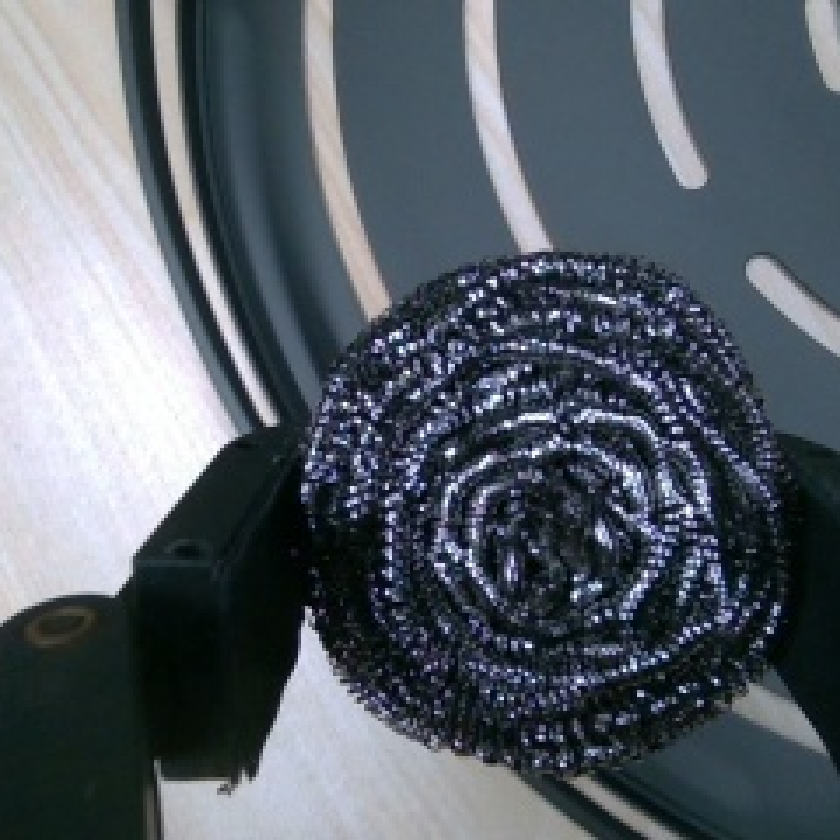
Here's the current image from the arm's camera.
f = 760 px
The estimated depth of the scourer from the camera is 6.5 centimetres.
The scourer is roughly 4.6 centimetres across.
